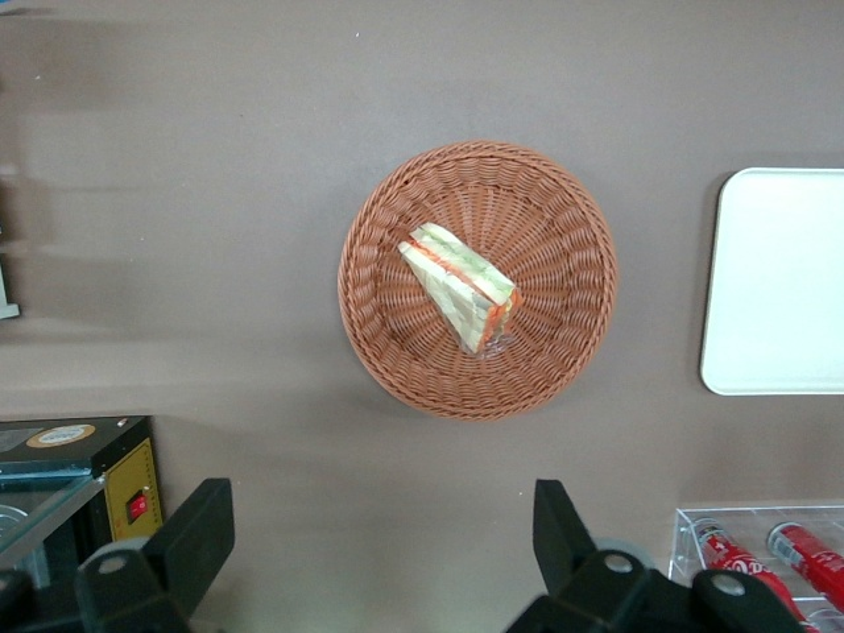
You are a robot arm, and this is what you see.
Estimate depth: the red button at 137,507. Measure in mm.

It's 565 mm away.

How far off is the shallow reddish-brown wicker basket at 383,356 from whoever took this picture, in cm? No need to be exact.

Looks like 56 cm.

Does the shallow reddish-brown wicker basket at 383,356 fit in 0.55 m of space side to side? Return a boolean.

true

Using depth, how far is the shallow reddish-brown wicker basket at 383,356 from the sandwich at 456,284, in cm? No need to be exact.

Straight line: 13 cm.

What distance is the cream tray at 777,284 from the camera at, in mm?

Roughly 599 mm from the viewpoint.

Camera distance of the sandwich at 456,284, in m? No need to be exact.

The sandwich at 456,284 sits about 0.48 m away.

